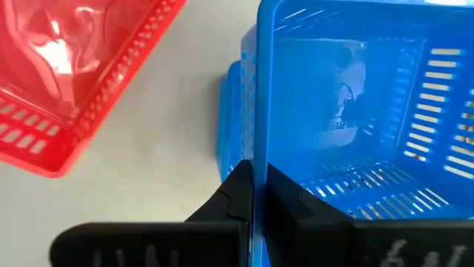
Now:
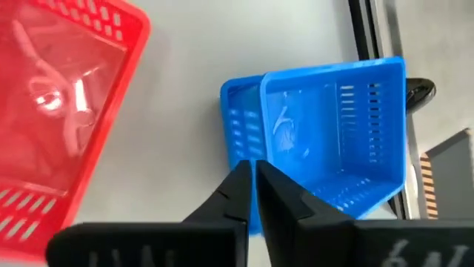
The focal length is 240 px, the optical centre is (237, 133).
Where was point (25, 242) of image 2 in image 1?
[36, 157]
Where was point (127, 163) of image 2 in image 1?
[134, 107]
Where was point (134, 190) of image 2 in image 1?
[135, 134]
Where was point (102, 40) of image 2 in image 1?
out of view
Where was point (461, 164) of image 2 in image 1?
hidden
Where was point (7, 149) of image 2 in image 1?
[19, 64]
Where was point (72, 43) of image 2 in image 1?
out of view
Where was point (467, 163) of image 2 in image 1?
hidden
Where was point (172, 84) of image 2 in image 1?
[192, 42]
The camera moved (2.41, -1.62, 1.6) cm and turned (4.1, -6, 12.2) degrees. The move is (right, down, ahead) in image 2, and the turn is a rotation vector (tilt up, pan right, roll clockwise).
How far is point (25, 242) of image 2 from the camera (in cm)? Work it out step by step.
In image 1: (36, 157)
Lens distortion: small
With the camera's turn undone = (36, 157) rotated by (-4.1, 6, -12.2) degrees = (83, 209)
Shift in x = 83 - 25 = 58 px
Pixels from centre = 83 - 237 = -154 px
Depth = (focal length * move right - pixels from centre * move ahead) / shift = (240 * 2.41 - (-154) * 1.6) / 58 = (578.4 - (-246.4)) / 58 = 824.8 / 58 = 14.2 cm
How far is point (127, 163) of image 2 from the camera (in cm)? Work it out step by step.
In image 1: (134, 107)
Lens distortion: small
With the camera's turn undone = (134, 107) rotated by (-4.1, 6, -12.2) degrees = (161, 144)
Shift in x = 161 - 127 = 34 px
Pixels from centre = 161 - 237 = -76 px
Depth = (focal length * move right - pixels from centre * move ahead) / shift = (240 * 2.41 - (-76) * 1.6) / 34 = (578.4 - (-121.6)) / 34 = 700 / 34 = 20.6 cm
